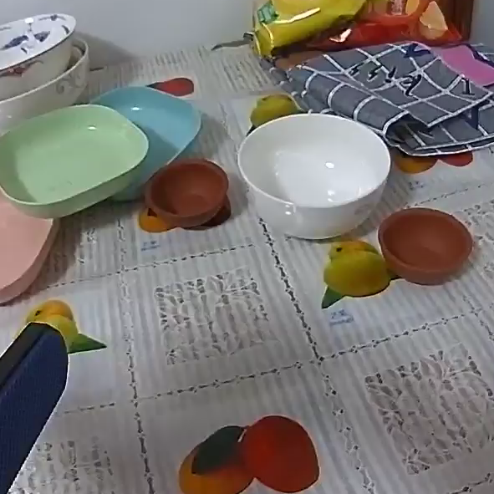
Let's figure out how wide the small brown bowl at pixel x=425, y=245 is. In centimetres, please. Tell me briefly.
Roughly 7.1 cm.
The large white bowl at pixel x=12, y=48 or the small brown bowl at pixel x=425, y=245: which one is nearer the camera? Tell me briefly.
Pretty sure it's the small brown bowl.
Taking depth into account, what's the distance between the small brown bowl at pixel x=425, y=245 and the large white bowl at pixel x=12, y=48? In centimetres, please. Tell me briefly.
Approximately 58.1 cm.
